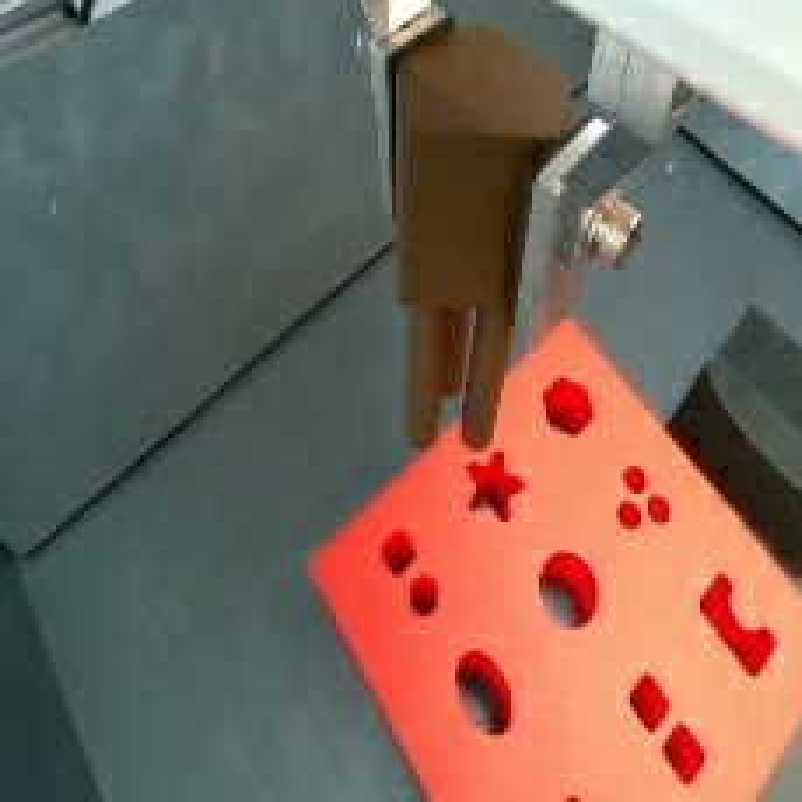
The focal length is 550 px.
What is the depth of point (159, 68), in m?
0.379
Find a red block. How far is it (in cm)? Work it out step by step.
Position in the image: (485, 667)
Endpoints: (414, 768), (728, 504)
Apparent size = √((728 - 414)² + (768 - 504)²) = 410 px
Physical size ≈ 22.9 cm
Depth = focal length · physical size / apparent size = 550 · 22.9 / 410 = 30.7 cm
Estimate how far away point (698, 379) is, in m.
0.379
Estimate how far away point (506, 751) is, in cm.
29.2
